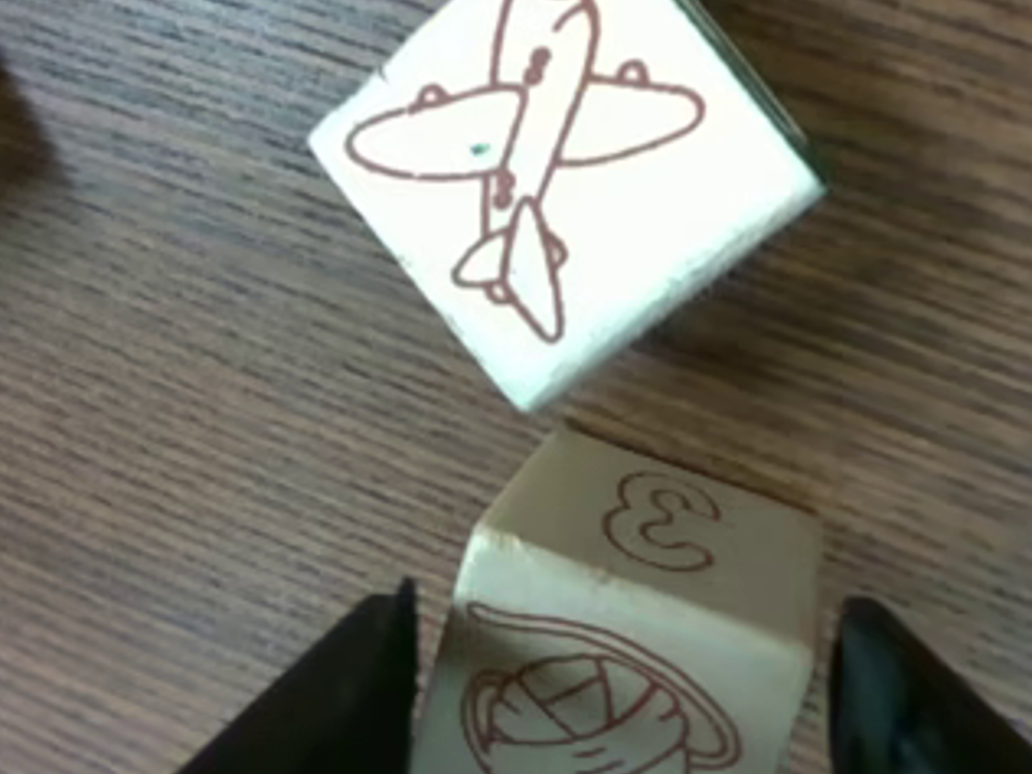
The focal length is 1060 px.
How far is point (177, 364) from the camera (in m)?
0.13
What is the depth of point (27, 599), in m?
0.14
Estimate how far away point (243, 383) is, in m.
0.12
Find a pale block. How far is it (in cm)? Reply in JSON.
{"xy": [622, 671], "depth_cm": 8.6}
